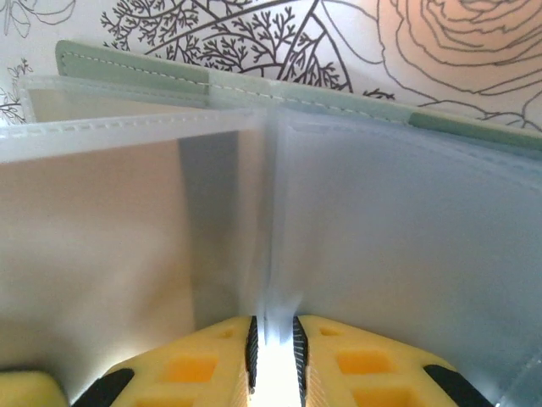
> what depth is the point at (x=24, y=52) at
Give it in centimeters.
Approximately 11.0 cm
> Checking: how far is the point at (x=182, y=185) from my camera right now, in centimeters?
Approximately 6.8 cm
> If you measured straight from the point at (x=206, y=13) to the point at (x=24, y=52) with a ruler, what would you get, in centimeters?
Approximately 7.8 cm
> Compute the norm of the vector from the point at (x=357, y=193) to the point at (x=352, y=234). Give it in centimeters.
Approximately 1.0 cm
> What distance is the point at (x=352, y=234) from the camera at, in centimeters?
Approximately 7.3 cm
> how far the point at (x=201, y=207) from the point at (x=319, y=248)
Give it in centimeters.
Approximately 2.9 cm
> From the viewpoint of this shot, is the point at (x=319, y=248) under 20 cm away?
Yes
